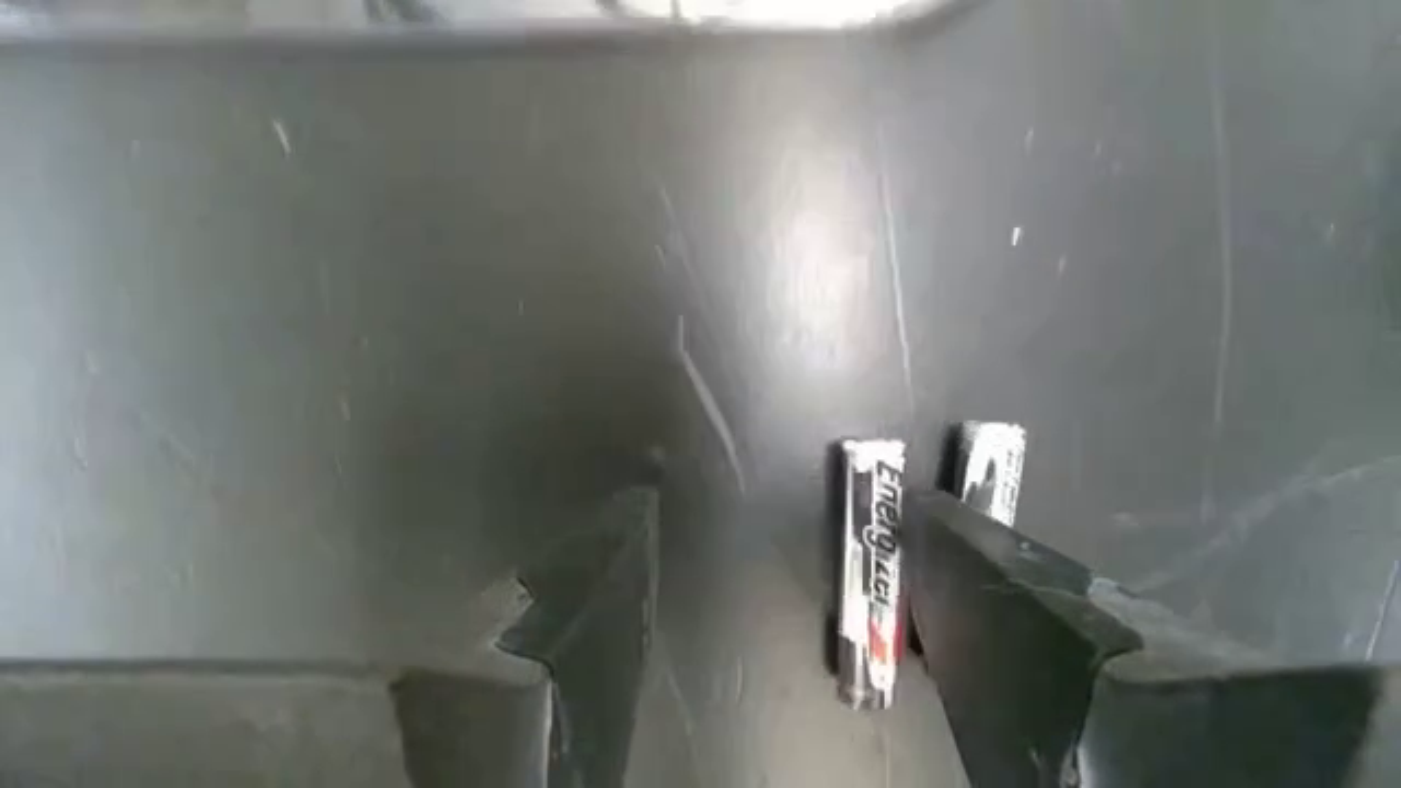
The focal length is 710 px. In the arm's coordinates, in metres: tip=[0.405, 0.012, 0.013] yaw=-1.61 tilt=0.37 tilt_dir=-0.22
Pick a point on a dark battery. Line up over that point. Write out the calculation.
Dark battery: at (872, 574)
Spot straight below the gripper: (772, 517)
Gap right in the picture ≈ 0.014 m
Gap up in the picture ≈ -0.008 m
Picture right, in the arm's axes = (cos(yaw), sin(yaw)) = (cos(-1.61), sin(-1.61)) = (-0.039, -0.999)
Picture up, in the arm's axes = (-sin(yaw), cos(yaw)) = (0.999, -0.039)
Move = gap right × picture right + gap up × picture up = 0.014 × (-0.039, -0.999) + (-0.008) × (0.999, -0.039) = (-0.009, -0.014) m
Target = tip + move = (0.405, 0.012) + (-0.009, -0.014) = (0.396, -0.002) m
Distance to move = √((-0.009)² + (-0.014)²) = 0.017 m
Already lined up (within 0.02 m)? 0.017 < 0.02, so yes
